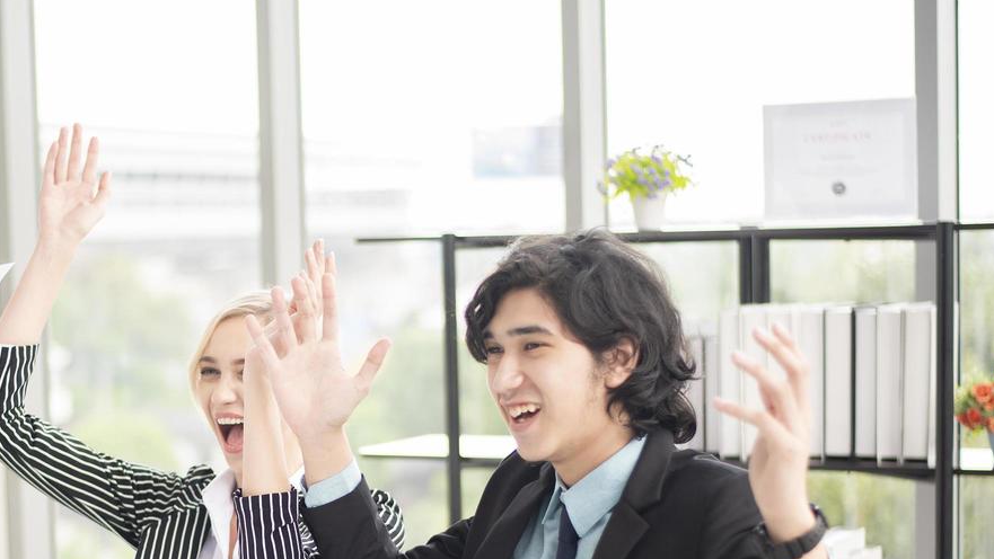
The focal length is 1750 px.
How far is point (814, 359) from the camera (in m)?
3.37
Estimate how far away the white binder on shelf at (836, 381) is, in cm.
335.2
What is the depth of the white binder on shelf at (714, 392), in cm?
343.8
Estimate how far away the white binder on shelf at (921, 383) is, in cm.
326.8
